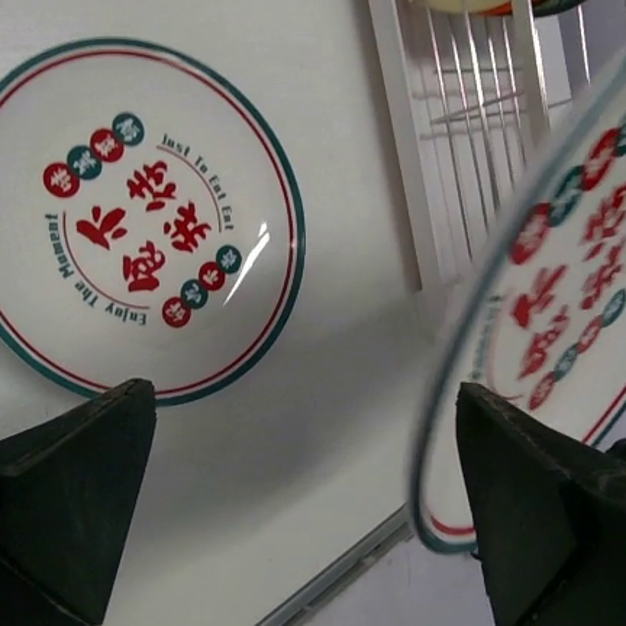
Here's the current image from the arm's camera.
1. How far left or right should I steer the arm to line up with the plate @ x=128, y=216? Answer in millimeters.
Left: 104mm
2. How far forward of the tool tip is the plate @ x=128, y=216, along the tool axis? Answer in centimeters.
16.5cm
